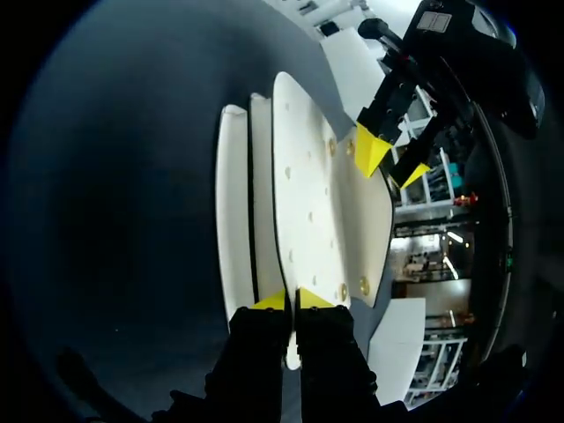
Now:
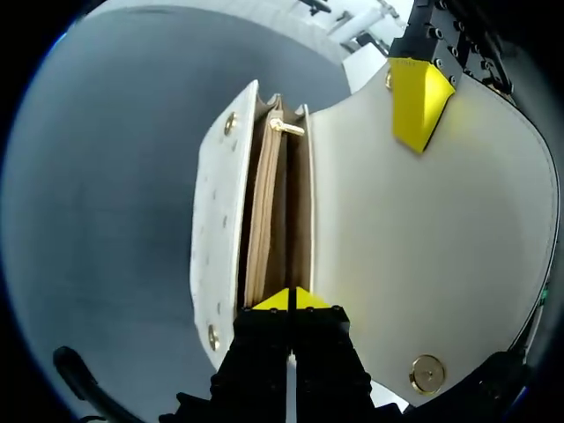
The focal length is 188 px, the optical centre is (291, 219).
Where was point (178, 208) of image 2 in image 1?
[170, 164]
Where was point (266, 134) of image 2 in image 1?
moved
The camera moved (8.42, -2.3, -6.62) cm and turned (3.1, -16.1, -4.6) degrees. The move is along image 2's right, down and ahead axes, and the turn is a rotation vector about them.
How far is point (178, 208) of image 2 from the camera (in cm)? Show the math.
In image 1: (170, 164)
Lens distortion: too large to triangulate
Depth by eye ≈ 18.8 cm
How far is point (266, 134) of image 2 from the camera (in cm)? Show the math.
In image 1: it moved, so can't triangulate
Depth by eye ≈ 10.7 cm
